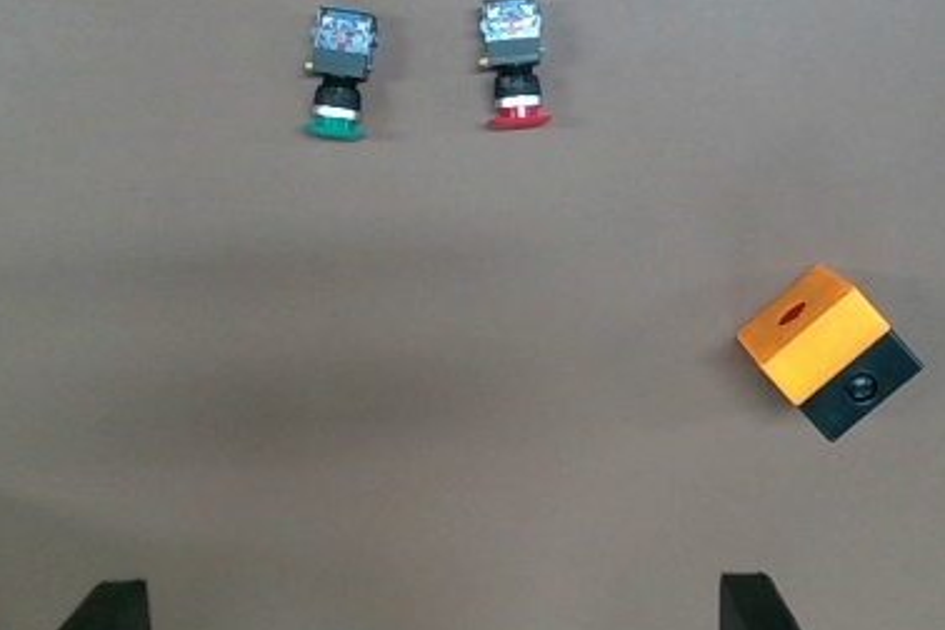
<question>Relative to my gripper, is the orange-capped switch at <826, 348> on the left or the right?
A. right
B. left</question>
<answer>A. right</answer>
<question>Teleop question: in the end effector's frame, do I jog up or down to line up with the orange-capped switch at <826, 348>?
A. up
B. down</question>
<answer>B. down</answer>
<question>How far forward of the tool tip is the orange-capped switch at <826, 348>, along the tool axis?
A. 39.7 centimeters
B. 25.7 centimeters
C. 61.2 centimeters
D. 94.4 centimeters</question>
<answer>A. 39.7 centimeters</answer>
